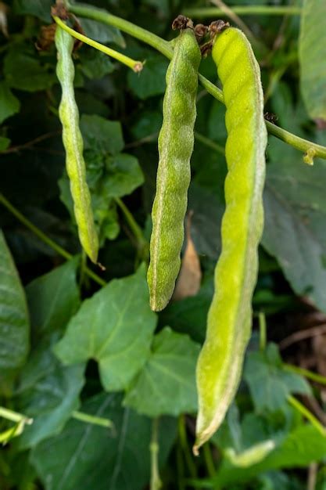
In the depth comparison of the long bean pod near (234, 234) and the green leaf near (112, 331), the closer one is the long bean pod.
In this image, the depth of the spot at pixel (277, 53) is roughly 44.2 centimeters.
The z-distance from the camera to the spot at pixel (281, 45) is 44.4 centimeters.
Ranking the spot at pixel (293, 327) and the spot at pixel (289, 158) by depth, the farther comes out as the spot at pixel (293, 327).
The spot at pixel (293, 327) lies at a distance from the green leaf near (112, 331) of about 18.0 centimeters.
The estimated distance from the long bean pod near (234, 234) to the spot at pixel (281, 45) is 24.6 centimeters.
